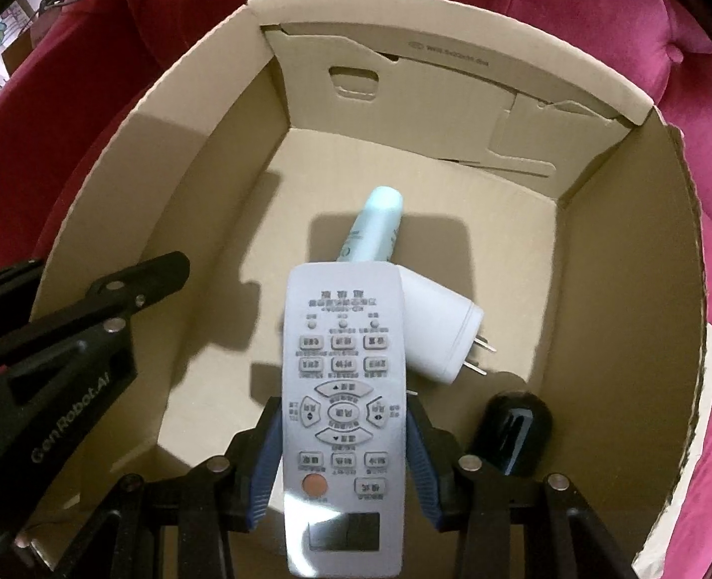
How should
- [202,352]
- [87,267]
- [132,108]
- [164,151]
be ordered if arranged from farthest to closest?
[132,108] → [202,352] → [164,151] → [87,267]

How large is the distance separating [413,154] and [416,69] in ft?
0.225

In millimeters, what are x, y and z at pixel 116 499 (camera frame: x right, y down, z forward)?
(-62, 51, 47)

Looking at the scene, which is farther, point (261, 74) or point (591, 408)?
point (261, 74)

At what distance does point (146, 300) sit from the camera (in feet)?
0.332

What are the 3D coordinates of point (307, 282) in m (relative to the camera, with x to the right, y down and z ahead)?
(-0.019, -0.003, 0.121)

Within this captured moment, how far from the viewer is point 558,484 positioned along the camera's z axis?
58 millimetres

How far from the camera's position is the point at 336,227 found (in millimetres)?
183

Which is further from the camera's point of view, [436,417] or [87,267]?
[436,417]

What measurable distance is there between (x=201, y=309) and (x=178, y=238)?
0.183 ft

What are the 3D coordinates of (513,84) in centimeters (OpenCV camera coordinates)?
(7.9, -10.6, 11.5)

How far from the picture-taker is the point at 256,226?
0.188 metres

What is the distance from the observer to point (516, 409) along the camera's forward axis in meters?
0.120

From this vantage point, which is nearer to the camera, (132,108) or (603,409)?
(603,409)

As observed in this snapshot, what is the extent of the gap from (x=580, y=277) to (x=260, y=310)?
0.184 metres

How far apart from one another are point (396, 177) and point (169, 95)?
142 millimetres

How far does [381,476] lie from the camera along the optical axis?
0.095m

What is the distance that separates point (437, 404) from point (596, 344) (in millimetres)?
88

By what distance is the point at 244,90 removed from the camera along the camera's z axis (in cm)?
13.5

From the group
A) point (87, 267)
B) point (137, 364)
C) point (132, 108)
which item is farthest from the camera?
point (132, 108)

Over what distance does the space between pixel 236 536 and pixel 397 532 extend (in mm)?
115

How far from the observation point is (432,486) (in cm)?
6.8

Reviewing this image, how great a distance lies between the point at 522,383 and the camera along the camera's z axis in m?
0.150
